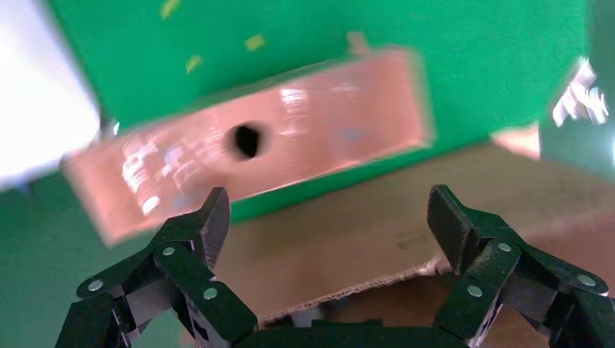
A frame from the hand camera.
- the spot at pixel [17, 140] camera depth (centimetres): 39.9
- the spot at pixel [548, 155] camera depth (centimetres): 42.5
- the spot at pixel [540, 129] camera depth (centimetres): 41.3
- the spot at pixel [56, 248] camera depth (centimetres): 45.1
